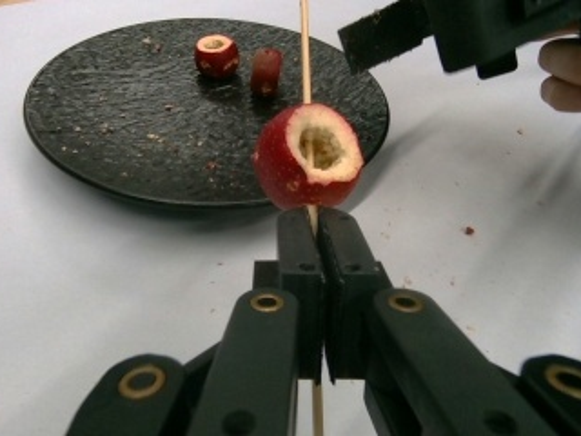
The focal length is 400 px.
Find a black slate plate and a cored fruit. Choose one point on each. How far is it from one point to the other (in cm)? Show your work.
Black slate plate: at (147, 129), depth ≈ 22.1 cm
Cored fruit: at (296, 182), depth ≈ 10.1 cm
Gap in the image plane ≈ 8.6 cm
Depth gap = 22.1 − 10.1 = 12.0 cm
Total distance = √(gap in the image plane² + depth gap²) = √(8.6² + 12.0²) = 14.8 cm
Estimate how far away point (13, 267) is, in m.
0.165
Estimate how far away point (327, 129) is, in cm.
10.6
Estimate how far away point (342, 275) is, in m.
0.075
